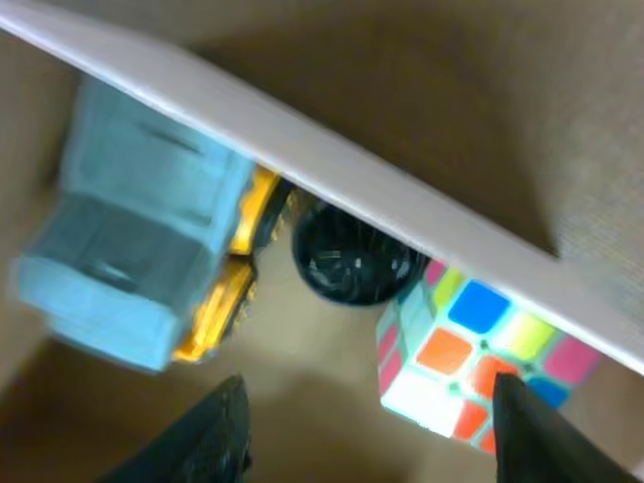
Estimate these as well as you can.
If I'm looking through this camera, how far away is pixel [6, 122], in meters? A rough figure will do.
0.11
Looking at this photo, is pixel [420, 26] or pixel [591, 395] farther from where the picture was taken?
pixel [420, 26]
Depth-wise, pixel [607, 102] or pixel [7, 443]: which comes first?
pixel [607, 102]
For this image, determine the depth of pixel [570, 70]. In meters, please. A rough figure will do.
0.16
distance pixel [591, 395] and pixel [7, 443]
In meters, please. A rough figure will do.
0.24
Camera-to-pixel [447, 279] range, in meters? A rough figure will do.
0.14
